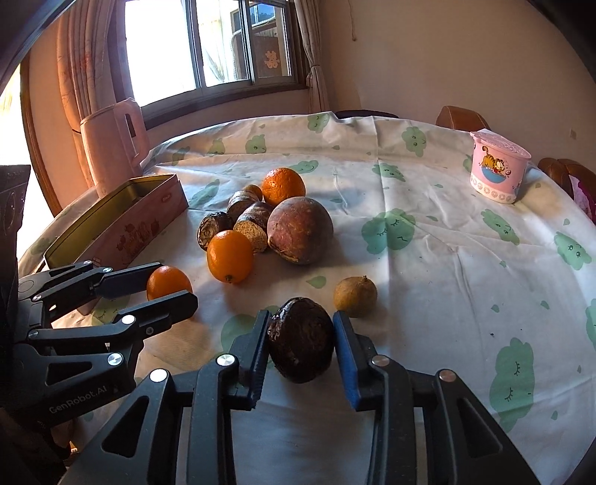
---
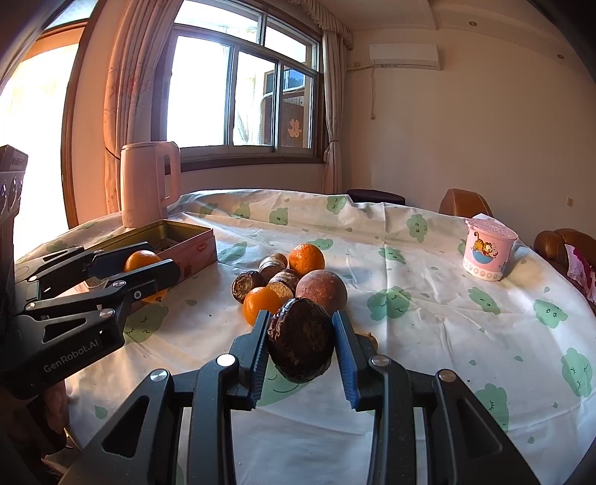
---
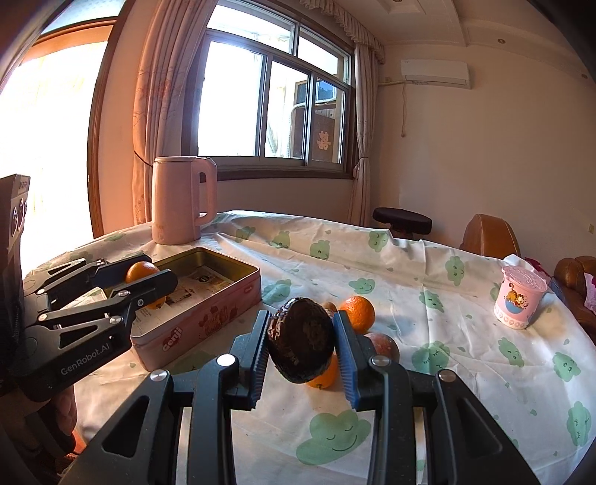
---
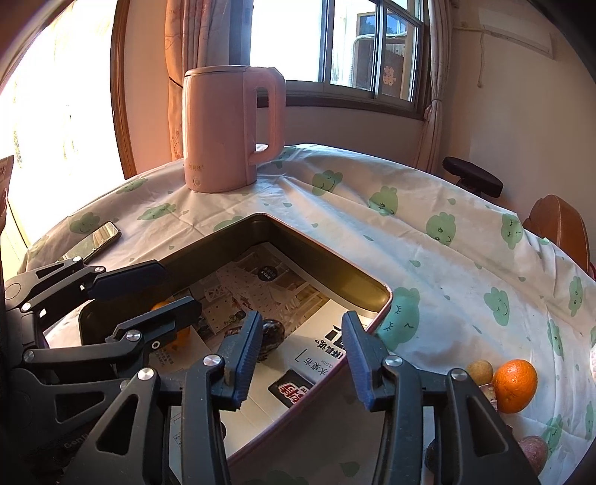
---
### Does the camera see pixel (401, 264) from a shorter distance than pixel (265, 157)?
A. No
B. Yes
B. Yes

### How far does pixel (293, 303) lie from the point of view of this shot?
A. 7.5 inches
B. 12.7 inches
A. 7.5 inches

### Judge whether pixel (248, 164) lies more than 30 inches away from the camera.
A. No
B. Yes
A. No

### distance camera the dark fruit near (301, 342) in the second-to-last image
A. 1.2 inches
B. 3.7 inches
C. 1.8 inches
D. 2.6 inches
B. 3.7 inches

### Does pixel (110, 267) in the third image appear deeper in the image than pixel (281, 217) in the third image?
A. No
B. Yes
A. No

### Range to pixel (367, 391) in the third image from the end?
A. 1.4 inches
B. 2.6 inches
B. 2.6 inches

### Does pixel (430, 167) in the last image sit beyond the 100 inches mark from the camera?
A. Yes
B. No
B. No

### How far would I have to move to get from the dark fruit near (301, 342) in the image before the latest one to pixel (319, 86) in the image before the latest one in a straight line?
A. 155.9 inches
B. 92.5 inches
B. 92.5 inches

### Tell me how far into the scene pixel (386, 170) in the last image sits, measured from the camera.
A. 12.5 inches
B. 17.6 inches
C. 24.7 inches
A. 12.5 inches

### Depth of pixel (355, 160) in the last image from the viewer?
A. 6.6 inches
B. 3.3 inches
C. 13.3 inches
C. 13.3 inches

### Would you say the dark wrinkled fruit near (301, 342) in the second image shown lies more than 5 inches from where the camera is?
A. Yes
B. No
B. No

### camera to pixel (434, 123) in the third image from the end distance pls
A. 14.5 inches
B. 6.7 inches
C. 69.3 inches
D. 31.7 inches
C. 69.3 inches

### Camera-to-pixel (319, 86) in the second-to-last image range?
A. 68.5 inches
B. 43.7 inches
A. 68.5 inches

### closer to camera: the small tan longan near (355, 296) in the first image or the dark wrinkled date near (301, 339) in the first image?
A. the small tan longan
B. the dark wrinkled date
B. the dark wrinkled date

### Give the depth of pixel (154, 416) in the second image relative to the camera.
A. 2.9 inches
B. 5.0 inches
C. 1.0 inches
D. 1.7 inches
D. 1.7 inches

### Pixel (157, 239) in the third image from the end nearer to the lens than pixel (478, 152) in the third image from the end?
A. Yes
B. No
A. Yes

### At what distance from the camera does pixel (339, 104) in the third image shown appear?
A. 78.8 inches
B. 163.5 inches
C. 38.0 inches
A. 78.8 inches

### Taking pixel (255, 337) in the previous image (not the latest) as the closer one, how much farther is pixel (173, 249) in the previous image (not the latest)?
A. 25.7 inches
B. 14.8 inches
B. 14.8 inches

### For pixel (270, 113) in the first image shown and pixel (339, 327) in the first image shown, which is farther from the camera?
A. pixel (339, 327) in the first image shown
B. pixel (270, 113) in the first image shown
B. pixel (270, 113) in the first image shown

